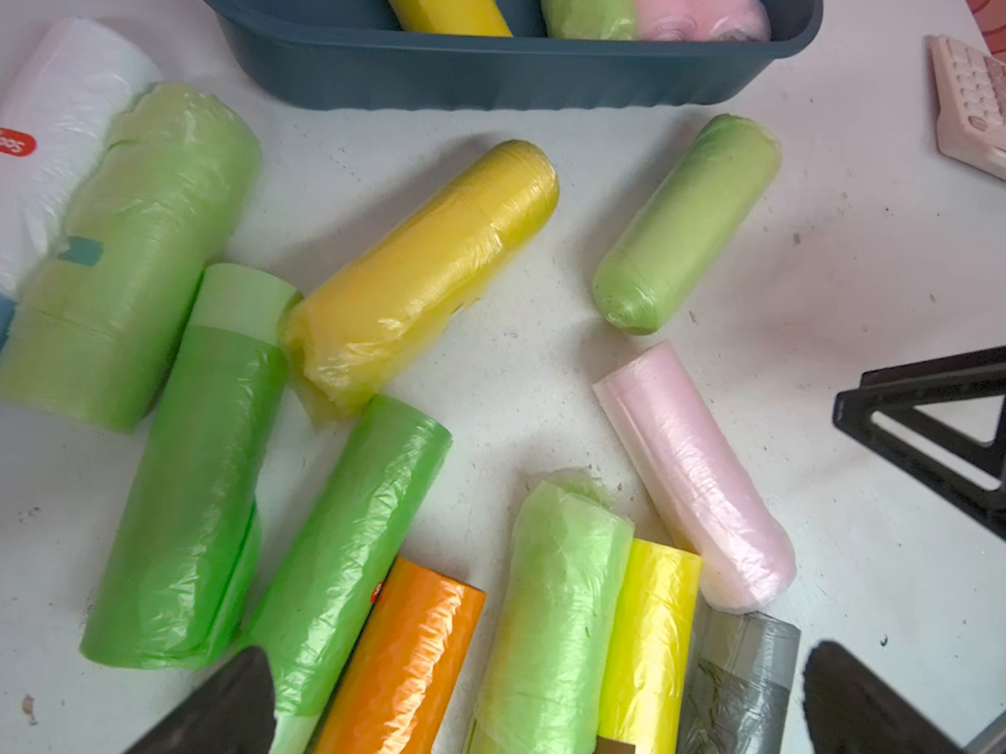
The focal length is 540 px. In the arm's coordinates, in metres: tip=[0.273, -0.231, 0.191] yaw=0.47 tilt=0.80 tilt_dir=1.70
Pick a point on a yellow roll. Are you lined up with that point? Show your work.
Yellow roll: pixel (356, 331)
Where the gripper would land if it went straight down: (423, 597)
Error right in the image ≈ -0.035 m
Error up in the image ≈ 0.101 m
Image right, in the arm's axes = (cos(yaw), sin(yaw)) = (cos(0.47), sin(0.47)) = (0.892, 0.453)
Image up, in the arm's axes = (-sin(yaw), cos(yaw)) = (-0.453, 0.892)
Move = error right × image right + error up × image up = -0.035 × (0.892, 0.453) + 0.101 × (-0.453, 0.892) = (-0.077, 0.074) m
Target = tip + move = (0.273, -0.231) + (-0.077, 0.074) = (0.196, -0.157) m
Length of the move = √((-0.077)² + 0.074²) = 0.107 m
Lined up (within 0.02 m)? 0.107 ≥ 0.02, so no
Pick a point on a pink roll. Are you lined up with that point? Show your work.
Pink roll: pixel (692, 474)
Where the gripper would land if it went straight down: (423, 597)
Error right in the image ≈ 0.130 m
Error up in the image ≈ 0.050 m
Image right, in the arm's axes = (cos(yaw), sin(yaw)) = (cos(0.47), sin(0.47)) = (0.892, 0.453)
Image up, in the arm's axes = (-sin(yaw), cos(yaw)) = (-0.453, 0.892)
Move = error right × image right + error up × image up = 0.130 × (0.892, 0.453) + 0.050 × (-0.453, 0.892) = (0.093, 0.103) m
Target = tip + move = (0.273, -0.231) + (0.093, 0.103) = (0.366, -0.128) m
Length of the move = √(0.093² + 0.103²) = 0.139 m
Lined up (within 0.02 m)? 0.139 ≥ 0.02, so no
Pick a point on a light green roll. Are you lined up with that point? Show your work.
Light green roll: pixel (692, 214)
Where the gripper would land if it went straight down: (423, 597)
Error right in the image ≈ 0.138 m
Error up in the image ≈ 0.184 m
Image right, in the arm's axes = (cos(yaw), sin(yaw)) = (cos(0.47), sin(0.47)) = (0.892, 0.453)
Image up, in the arm's axes = (-sin(yaw), cos(yaw)) = (-0.453, 0.892)
Move = error right × image right + error up × image up = 0.138 × (0.892, 0.453) + 0.184 × (-0.453, 0.892) = (0.040, 0.227) m
Target = tip + move = (0.273, -0.231) + (0.040, 0.227) = (0.313, -0.004) m
Length of the move = √(0.040² + 0.227²) = 0.230 m
Lined up (within 0.02 m)? 0.230 ≥ 0.02, so no
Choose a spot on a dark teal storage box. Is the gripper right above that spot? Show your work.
Dark teal storage box: pixel (308, 7)
Where the gripper would land if it went straight down: (423, 597)
Error right in the image ≈ -0.074 m
Error up in the image ≈ 0.289 m
Image right, in the arm's axes = (cos(yaw), sin(yaw)) = (cos(0.47), sin(0.47)) = (0.892, 0.453)
Image up, in the arm's axes = (-sin(yaw), cos(yaw)) = (-0.453, 0.892)
Move = error right × image right + error up × image up = -0.074 × (0.892, 0.453) + 0.289 × (-0.453, 0.892) = (-0.197, 0.224) m
Target = tip + move = (0.273, -0.231) + (-0.197, 0.224) = (0.076, -0.007) m
Length of the move = √((-0.197)² + 0.224²) = 0.298 m
Lined up (within 0.02 m)? 0.298 ≥ 0.02, so no
